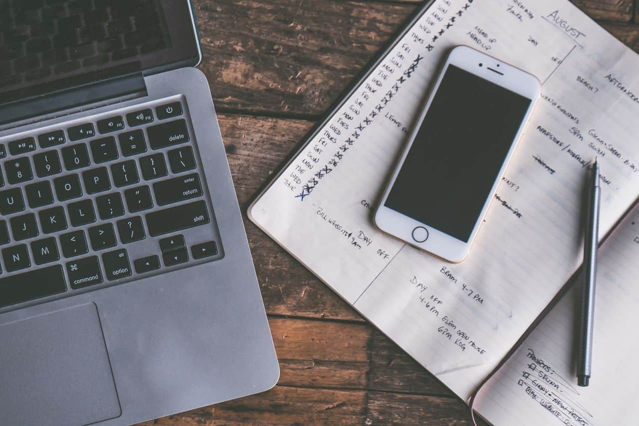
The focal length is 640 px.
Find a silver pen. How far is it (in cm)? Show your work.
Pixel: (588, 279)
Endpoints: (583, 385), (596, 161)
Apparent size = sqrt((596 - 583)^2 + (385 - 161)^2) = 224 px
Physical size: about 15.1 cm
Depth = focal length * physical size / apparent size = 640 * 15.1 / 224 = 43.1 cm
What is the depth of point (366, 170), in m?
0.45
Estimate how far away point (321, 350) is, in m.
0.45
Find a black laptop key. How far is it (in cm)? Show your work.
Pixel: (177, 218)
Endpoints: (147, 225), (207, 211)
Apparent size = sqrt((207 - 147)^2 + (225 - 211)^2) = 62 px
Physical size: about 4.1 cm
Depth = focal length * physical size / apparent size = 640 * 4.1 / 62 = 42.3 cm
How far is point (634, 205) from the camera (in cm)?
44.4
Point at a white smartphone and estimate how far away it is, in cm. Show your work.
Pixel: (458, 154)
Endpoints: (414, 245), (500, 61)
Apparent size = sqrt((500 - 414)^2 + (245 - 61)^2) = 203 px
Physical size: about 14.2 cm
Depth = focal length * physical size / apparent size = 640 * 14.2 / 203 = 44.8 cm
